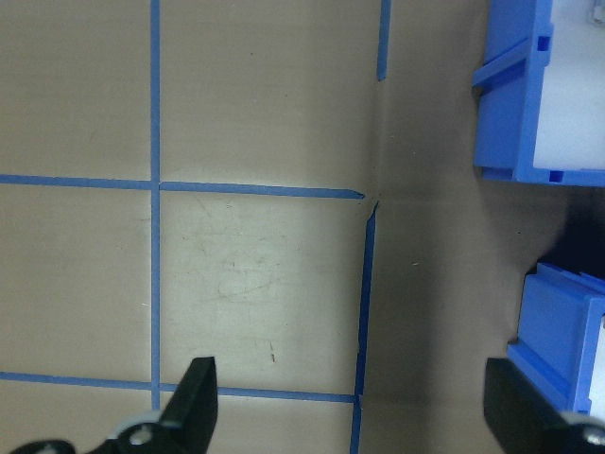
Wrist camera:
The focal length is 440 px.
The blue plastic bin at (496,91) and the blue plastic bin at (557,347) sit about 24.7 centimetres from each other.
